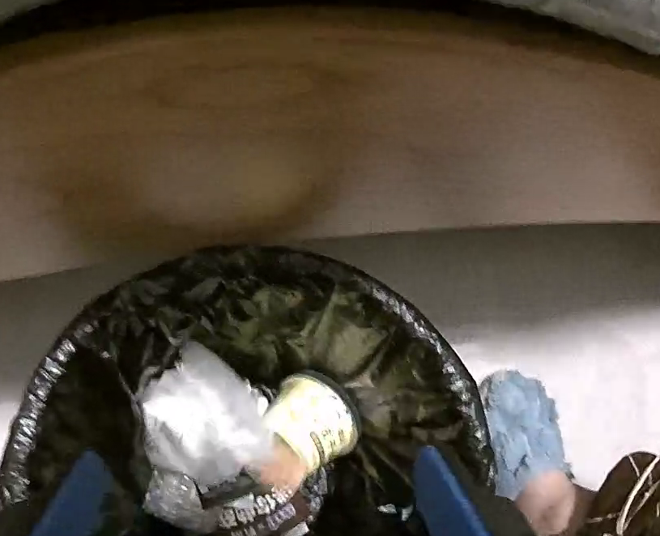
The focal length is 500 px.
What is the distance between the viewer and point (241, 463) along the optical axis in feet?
1.191

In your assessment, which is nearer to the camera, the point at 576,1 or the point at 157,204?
the point at 576,1

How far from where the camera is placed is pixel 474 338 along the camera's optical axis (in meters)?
0.559

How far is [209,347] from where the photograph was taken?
1.097 ft

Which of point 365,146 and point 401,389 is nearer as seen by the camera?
point 365,146

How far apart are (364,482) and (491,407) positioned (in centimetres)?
20.5

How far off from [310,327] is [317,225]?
8.9 cm

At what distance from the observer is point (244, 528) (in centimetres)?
40.7

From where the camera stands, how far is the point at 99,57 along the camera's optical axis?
116mm

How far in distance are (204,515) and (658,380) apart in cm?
65.6

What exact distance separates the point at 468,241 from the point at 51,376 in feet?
1.601

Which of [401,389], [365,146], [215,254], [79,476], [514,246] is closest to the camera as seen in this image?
[79,476]

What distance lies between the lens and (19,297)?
1.562 ft

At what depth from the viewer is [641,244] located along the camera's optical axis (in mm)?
669

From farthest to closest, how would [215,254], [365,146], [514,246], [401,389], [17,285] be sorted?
[514,246] > [17,285] > [401,389] > [215,254] > [365,146]

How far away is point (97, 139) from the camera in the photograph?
14.9cm

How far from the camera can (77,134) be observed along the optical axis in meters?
0.143

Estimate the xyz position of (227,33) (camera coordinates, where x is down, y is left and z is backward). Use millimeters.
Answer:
(-64, 25, -123)

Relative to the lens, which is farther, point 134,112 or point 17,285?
point 17,285

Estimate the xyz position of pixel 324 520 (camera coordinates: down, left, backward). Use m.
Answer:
(0.222, 0.000, -0.403)

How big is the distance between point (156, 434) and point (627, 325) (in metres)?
0.627

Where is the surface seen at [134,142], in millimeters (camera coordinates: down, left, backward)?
(-44, 65, -158)

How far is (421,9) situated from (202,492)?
1.237 feet
